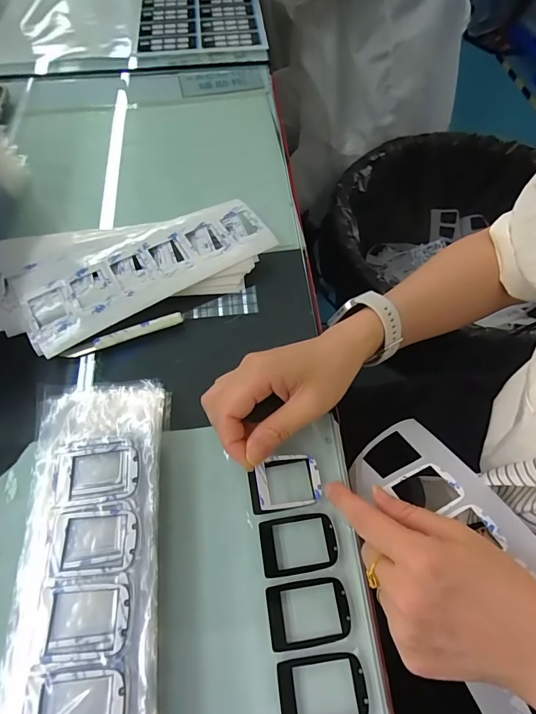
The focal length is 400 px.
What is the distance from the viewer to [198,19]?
2.158ft

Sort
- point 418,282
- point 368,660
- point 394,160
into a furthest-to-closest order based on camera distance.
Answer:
1. point 394,160
2. point 418,282
3. point 368,660

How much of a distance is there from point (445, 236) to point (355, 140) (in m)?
0.342

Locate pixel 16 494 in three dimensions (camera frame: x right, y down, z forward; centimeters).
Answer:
(-18.7, 10.3, 29.9)

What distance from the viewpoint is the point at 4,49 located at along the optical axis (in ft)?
2.854

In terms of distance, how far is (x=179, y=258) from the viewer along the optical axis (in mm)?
379

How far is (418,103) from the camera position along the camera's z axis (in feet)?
2.895

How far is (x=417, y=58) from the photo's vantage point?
2.616ft

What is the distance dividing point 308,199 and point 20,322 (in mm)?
658

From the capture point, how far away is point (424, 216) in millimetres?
962

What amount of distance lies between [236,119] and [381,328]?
398 millimetres

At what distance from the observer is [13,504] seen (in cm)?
29.6

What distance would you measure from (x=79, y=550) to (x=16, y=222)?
0.379 m

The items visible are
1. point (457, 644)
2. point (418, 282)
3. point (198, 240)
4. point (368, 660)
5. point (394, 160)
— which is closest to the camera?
point (457, 644)

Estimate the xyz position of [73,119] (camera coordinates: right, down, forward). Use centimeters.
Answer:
(-25.2, -30.8, 52.9)

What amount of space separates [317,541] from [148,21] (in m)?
0.806

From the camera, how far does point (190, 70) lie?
580mm

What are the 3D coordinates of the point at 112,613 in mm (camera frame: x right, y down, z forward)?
(-88, 146, 225)

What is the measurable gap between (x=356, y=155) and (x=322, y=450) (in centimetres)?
74.3

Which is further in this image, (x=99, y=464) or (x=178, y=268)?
(x=178, y=268)

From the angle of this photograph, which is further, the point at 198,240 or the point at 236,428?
the point at 198,240

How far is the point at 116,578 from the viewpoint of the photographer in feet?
0.768

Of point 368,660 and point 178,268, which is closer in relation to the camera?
point 368,660
